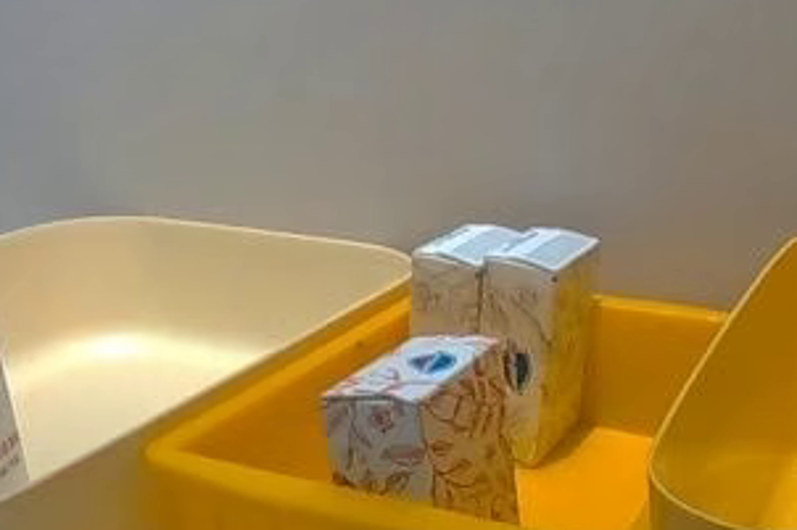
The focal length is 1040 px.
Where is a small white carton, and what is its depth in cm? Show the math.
Location: (542, 278)
Endpoints: (524, 462), (544, 231)
Size in pixels = sqrt((544 - 524)**2 + (462 - 231)**2) = 232 px
Physical size ~ 10.9 cm
Depth = focal length * physical size / size in pixels = 1040 * 10.9 / 232 = 48.9 cm
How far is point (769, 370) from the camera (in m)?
0.43
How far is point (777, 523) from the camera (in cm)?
46.0
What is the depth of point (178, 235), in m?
0.61
